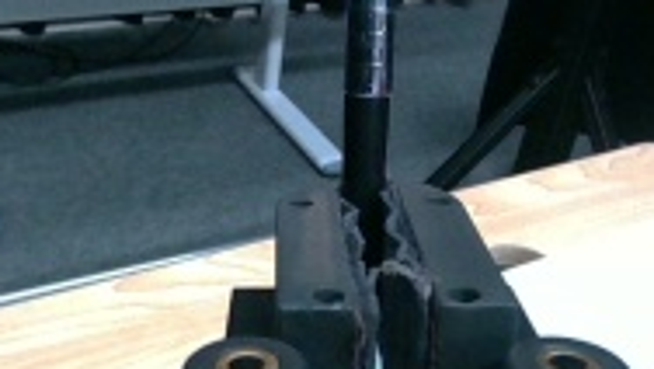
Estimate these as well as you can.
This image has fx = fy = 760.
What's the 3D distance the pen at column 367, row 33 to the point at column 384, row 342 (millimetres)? 43 millimetres.
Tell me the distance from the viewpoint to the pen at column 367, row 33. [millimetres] 107 millimetres.
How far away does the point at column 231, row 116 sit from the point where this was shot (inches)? 71.7 inches.
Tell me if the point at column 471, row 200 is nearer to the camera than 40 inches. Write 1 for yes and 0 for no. 1
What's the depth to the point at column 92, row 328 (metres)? 0.376 metres.
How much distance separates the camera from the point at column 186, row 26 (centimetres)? 221.5 centimetres.
